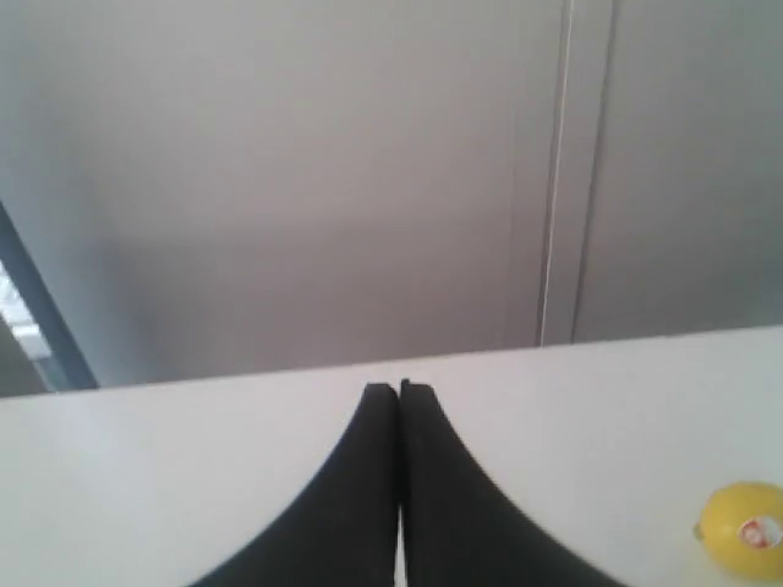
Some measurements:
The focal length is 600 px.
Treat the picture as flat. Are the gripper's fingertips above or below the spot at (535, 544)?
Above
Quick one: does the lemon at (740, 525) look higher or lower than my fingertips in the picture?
Lower
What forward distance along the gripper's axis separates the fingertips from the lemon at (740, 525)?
165 millimetres
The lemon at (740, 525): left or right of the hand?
Right
